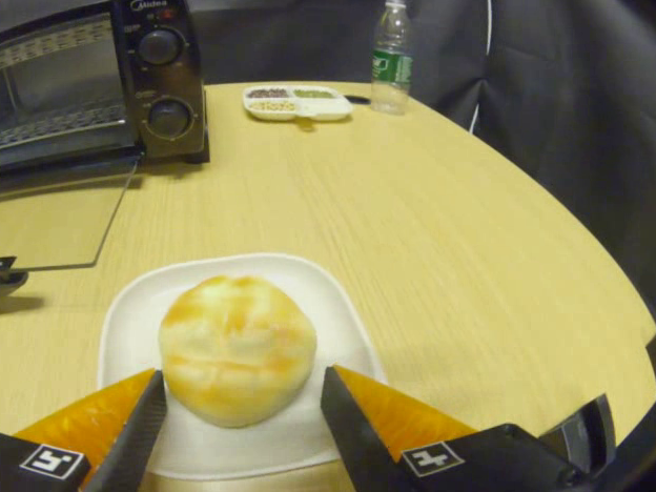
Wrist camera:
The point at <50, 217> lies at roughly 21.4 centimeters from the camera.
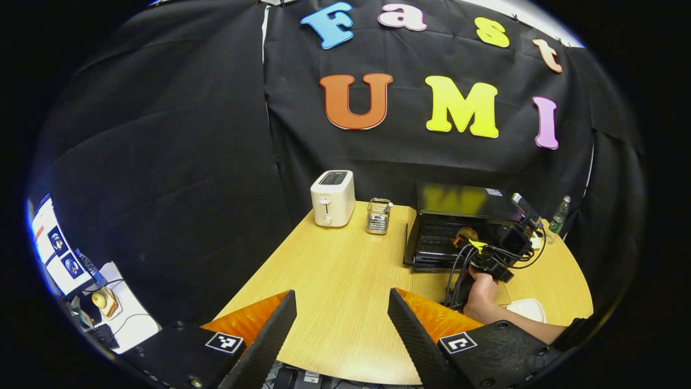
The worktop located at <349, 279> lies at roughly 45.3 centimeters from the camera.
